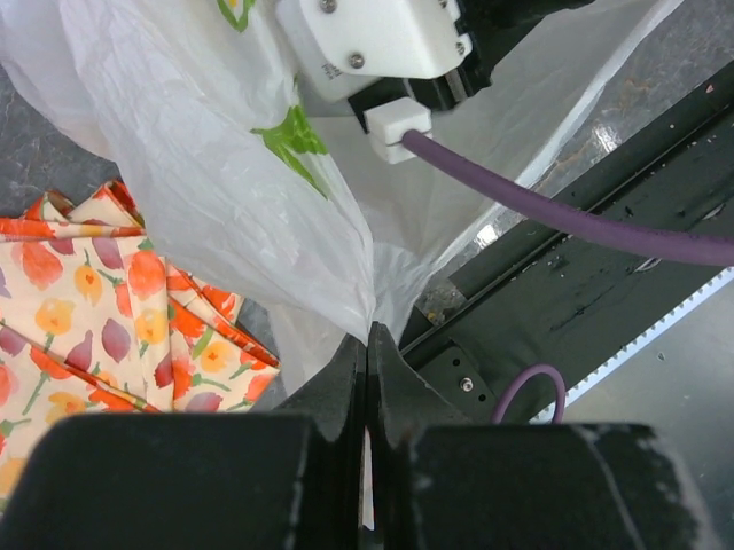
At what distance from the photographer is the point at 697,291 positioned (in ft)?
1.311

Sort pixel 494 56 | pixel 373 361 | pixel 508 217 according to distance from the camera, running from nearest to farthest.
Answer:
pixel 373 361 < pixel 494 56 < pixel 508 217

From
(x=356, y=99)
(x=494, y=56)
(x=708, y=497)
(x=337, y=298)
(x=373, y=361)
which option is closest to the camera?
(x=373, y=361)

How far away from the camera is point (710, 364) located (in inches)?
16.32

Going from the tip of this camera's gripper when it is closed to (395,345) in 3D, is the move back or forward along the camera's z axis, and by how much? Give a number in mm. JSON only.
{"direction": "back", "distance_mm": 25}

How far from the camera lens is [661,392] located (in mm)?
411

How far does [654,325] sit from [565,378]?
0.094 m

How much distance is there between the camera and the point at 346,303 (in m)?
0.140

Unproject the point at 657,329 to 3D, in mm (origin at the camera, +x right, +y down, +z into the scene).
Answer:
(255, 47, 399)

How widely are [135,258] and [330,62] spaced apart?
0.211 meters

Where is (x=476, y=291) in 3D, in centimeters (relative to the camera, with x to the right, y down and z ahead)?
(8.7, 1.3, 37.9)

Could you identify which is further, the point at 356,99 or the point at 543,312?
the point at 543,312

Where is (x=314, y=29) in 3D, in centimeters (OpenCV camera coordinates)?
(-2.0, -8.4, 15.1)

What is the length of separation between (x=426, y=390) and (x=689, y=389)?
43.8 centimetres

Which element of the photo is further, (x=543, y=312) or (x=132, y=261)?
(x=543, y=312)

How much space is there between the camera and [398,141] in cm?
15.9

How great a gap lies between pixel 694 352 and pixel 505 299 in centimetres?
19.5

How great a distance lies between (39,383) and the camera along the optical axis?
30.8 centimetres

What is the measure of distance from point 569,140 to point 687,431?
11.78 inches

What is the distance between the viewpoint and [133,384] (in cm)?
32.1

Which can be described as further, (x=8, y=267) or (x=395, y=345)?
(x=8, y=267)

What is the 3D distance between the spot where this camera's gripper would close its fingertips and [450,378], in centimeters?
23.8

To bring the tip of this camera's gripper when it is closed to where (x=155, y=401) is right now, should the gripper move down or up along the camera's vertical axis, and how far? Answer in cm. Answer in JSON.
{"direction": "down", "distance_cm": 7.3}

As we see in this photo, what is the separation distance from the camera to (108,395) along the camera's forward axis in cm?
31.6

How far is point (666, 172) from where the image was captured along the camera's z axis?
379 mm

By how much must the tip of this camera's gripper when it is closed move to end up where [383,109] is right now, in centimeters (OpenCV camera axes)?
(0.5, -7.9, 1.3)

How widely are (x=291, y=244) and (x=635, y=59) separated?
1.195 ft
